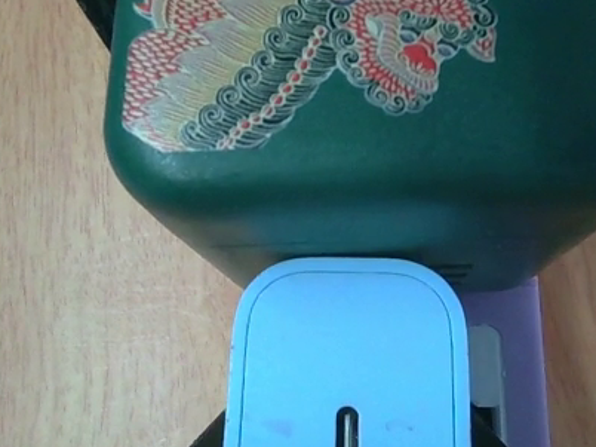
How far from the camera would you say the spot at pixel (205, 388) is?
Approx. 14.1 cm.
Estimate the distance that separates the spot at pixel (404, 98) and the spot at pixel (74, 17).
Approx. 15.6 cm.
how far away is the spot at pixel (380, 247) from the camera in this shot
Approx. 6.7 cm.
